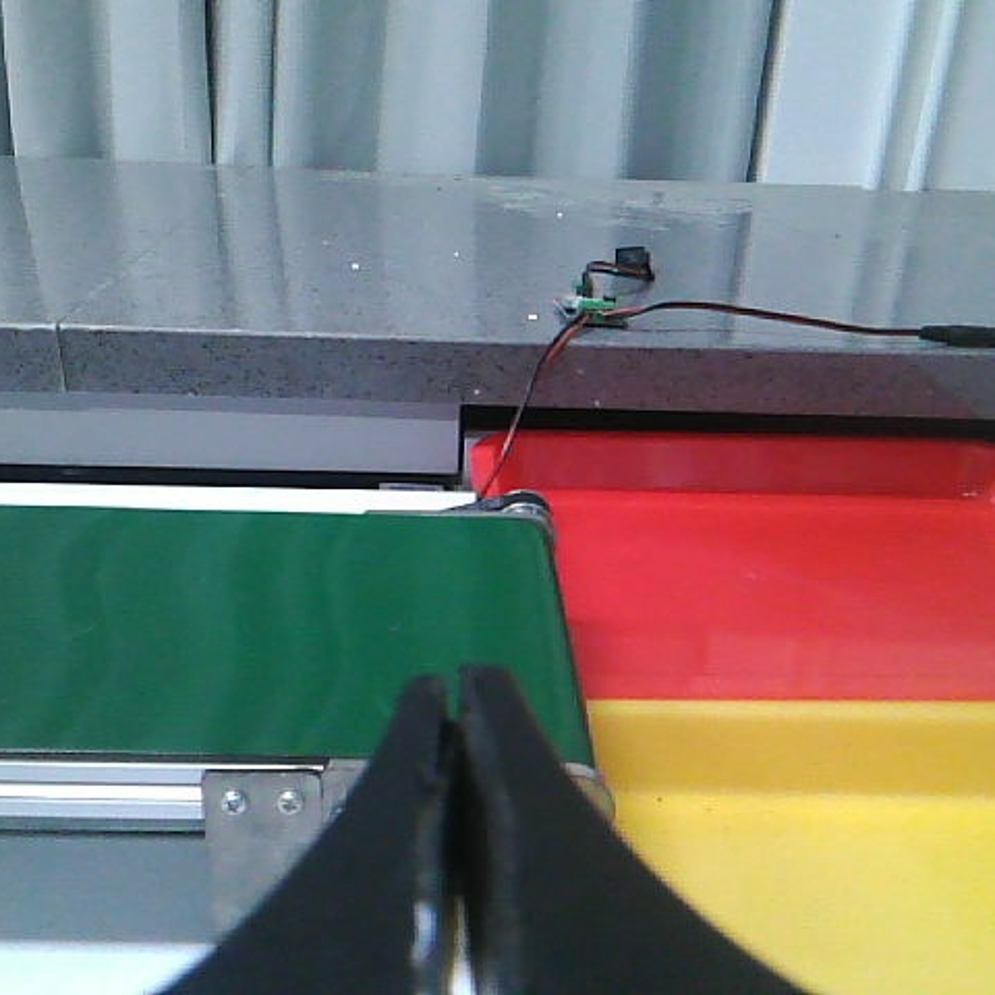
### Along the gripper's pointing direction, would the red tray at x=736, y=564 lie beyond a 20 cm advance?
Yes.

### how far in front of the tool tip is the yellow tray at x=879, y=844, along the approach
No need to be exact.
19 cm.

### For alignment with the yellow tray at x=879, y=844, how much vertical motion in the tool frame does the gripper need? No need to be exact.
Down by 17 cm.

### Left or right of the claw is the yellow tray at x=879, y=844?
Right.

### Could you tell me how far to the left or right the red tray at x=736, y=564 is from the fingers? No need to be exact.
Right by 14 cm.

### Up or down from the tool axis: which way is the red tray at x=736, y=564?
Down.

